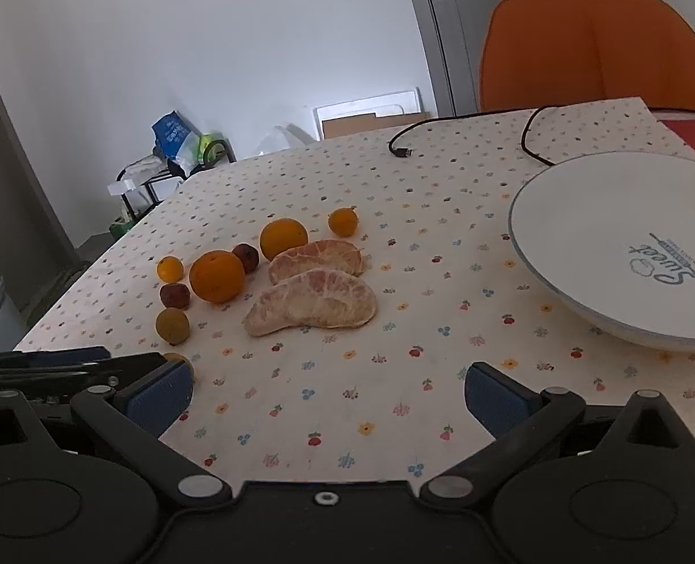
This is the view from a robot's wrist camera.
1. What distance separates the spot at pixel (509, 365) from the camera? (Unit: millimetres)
I'd say 209 millimetres.
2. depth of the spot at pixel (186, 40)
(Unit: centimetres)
164 centimetres or so.
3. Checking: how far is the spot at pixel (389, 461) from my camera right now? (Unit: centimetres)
I'd say 18 centimetres.
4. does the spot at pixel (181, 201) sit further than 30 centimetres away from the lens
yep
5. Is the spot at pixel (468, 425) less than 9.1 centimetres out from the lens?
nope
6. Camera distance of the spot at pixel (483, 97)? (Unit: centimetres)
About 62 centimetres.
